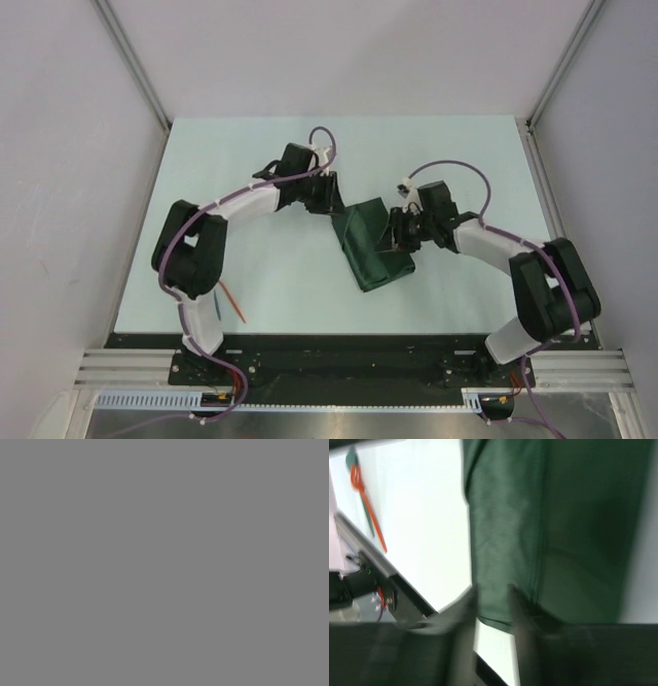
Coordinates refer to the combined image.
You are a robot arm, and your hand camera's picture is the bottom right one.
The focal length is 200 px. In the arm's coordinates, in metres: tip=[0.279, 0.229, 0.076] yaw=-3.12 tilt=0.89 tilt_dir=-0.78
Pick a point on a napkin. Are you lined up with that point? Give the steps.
Napkin: at (576, 516)
Where the gripper would land, going straight down: (532, 568)
Error right in the image ~ 0.035 m
Error up in the image ~ 0.049 m
Image right, in the arm's axes = (cos(yaw), sin(yaw)) = (cos(-3.12), sin(-3.12)) = (-1.000, -0.022)
Image up, in the arm's axes = (-sin(yaw), cos(yaw)) = (0.022, -1.000)
Move = error right * image right + error up * image up = 0.035 * (-1.000, -0.022) + 0.049 * (0.022, -1.000) = (-0.034, -0.050) m
New position = tip + move = (0.279, 0.229) + (-0.034, -0.050) = (0.245, 0.179) m
Length of the move = sqrt((-0.034)**2 + (-0.050)**2) = 0.060 m
Lined up (within 0.02 m)? 0.060 >= 0.02, so no
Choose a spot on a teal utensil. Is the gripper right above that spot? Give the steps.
Teal utensil: at (351, 460)
Where the gripper would land, going straight down: (532, 568)
Error right in the image ~ -0.415 m
Error up in the image ~ 0.145 m
Image right, in the arm's axes = (cos(yaw), sin(yaw)) = (cos(-3.12), sin(-3.12)) = (-1.000, -0.022)
Image up, in the arm's axes = (-sin(yaw), cos(yaw)) = (0.022, -1.000)
Move = error right * image right + error up * image up = -0.415 * (-1.000, -0.022) + 0.145 * (0.022, -1.000) = (0.418, -0.136) m
New position = tip + move = (0.279, 0.229) + (0.418, -0.136) = (0.697, 0.093) m
Length of the move = sqrt(0.418**2 + (-0.136)**2) = 0.440 m
Lined up (within 0.02 m)? 0.440 >= 0.02, so no
